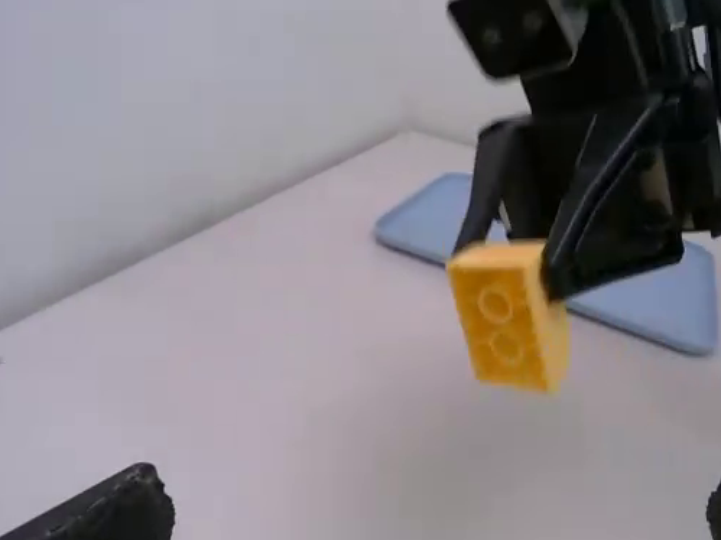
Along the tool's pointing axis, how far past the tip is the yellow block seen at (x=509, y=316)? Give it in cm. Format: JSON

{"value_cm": 8.7}

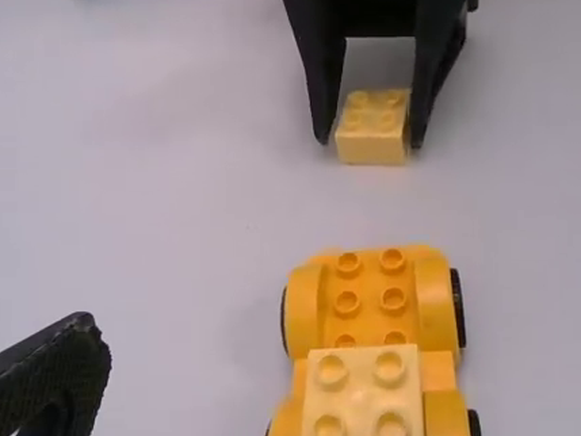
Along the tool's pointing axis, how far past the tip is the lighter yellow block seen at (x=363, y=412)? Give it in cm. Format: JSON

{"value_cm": 2.3}

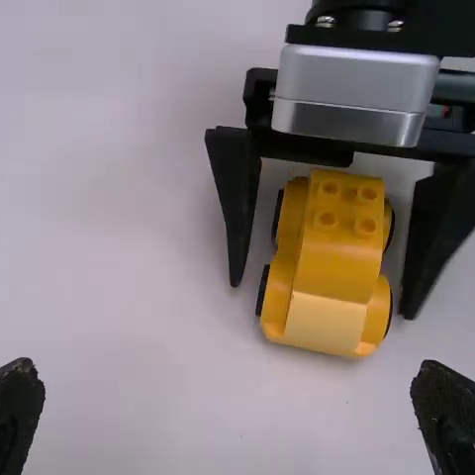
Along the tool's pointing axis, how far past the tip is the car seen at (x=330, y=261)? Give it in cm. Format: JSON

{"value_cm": 7.1}

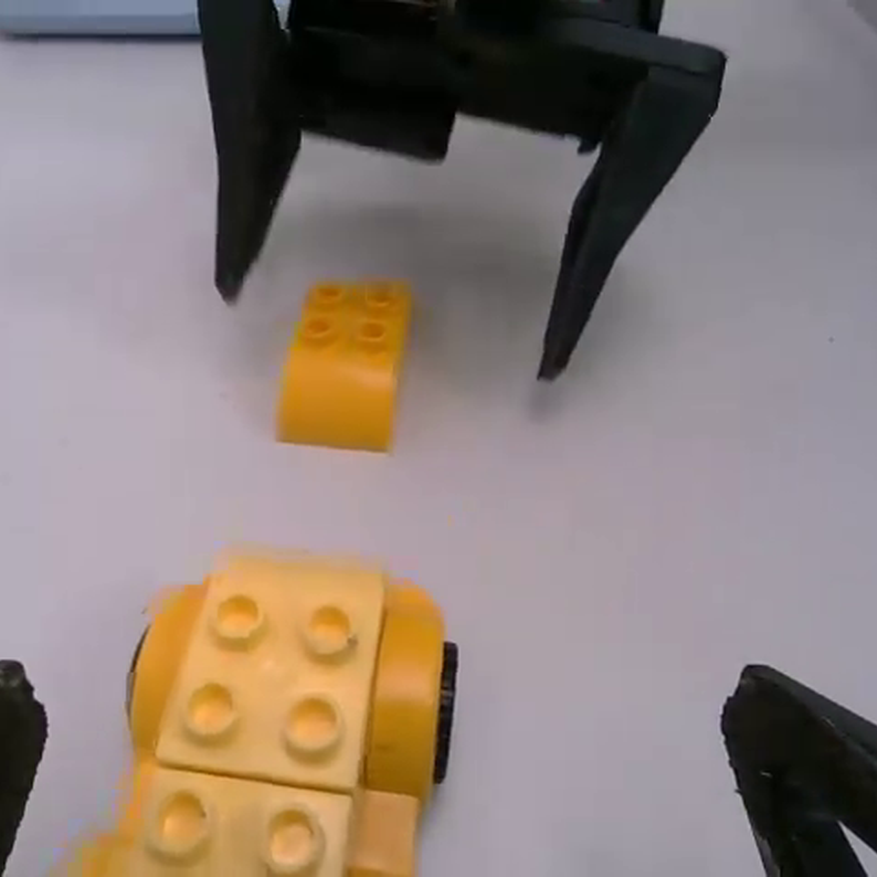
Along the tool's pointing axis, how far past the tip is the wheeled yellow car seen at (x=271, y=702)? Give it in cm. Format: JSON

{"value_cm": 1.6}

